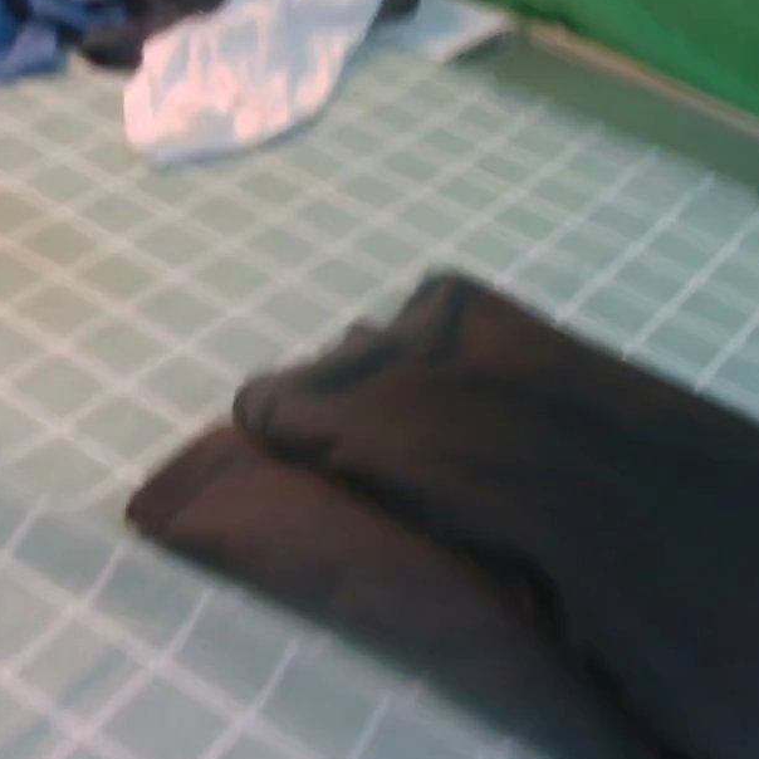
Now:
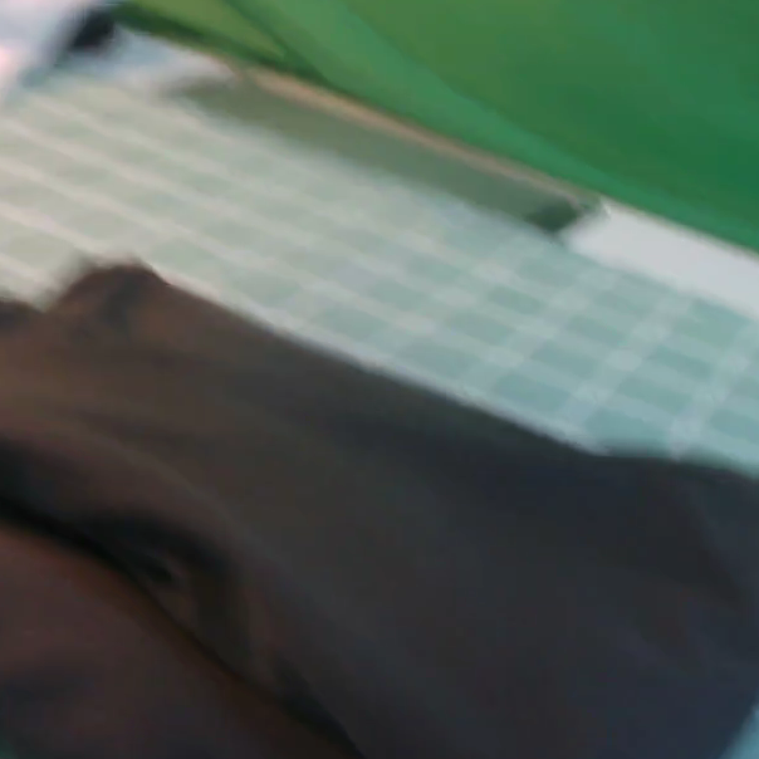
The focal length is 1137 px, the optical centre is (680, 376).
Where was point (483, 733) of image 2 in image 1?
[700, 714]
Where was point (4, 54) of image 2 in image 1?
[339, 44]
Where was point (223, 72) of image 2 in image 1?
[502, 26]
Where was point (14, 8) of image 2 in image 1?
out of view
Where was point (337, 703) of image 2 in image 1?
[609, 686]
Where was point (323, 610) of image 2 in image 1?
[599, 619]
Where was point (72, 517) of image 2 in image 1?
[441, 537]
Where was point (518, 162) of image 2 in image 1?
[754, 117]
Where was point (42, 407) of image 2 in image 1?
[415, 450]
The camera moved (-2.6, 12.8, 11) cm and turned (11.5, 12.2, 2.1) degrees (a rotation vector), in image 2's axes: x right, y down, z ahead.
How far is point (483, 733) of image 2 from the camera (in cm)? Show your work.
Same point in image 1: (700, 714)
Lens distortion: small
Without the rotation = (700, 714) rotated by (-11.5, -12.2, -2.1) degrees = (464, 996)
Shift in y = 996 - 733 = 263 px
Pixels from centre = 996 - 376 = 620 px
Depth = (focal length × move down - pixels from centre × move ahead) / shift = (1137 × 12.8 - 620 × 11) / 263 = (14553.6 - 6820) / 263 = 7733.6 / 263 = 29.4 cm
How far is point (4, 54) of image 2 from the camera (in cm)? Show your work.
Same point in image 1: (339, 44)
Lens distortion: small
Without the rotation = (339, 44) rotated by (-11.5, -12.2, -2.1) degrees = (63, 280)
Shift in y = 280 - 54 = 226 px
Pixels from centre = 280 - 376 = -96 px
Depth = (focal length × move down - pixels from centre × move ahead) / shift = (1137 × 12.8 - (-96) × 11) / 226 = (14553.6 - (-1056)) / 226 = 15609.6 / 226 = 69.1 cm
